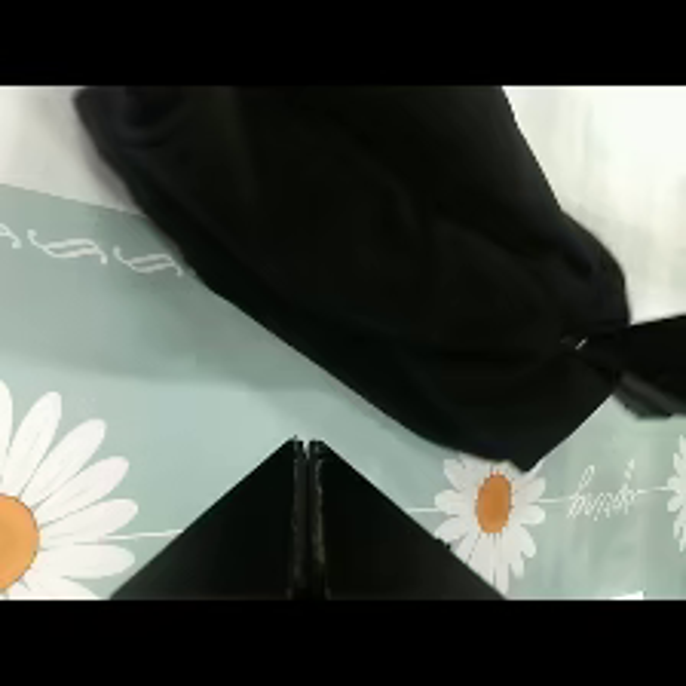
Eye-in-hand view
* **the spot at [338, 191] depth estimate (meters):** 0.358
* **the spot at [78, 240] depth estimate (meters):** 0.287
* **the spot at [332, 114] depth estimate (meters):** 0.358
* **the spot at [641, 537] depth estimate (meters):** 0.585
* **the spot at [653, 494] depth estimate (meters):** 0.598
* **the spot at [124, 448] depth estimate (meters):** 0.299
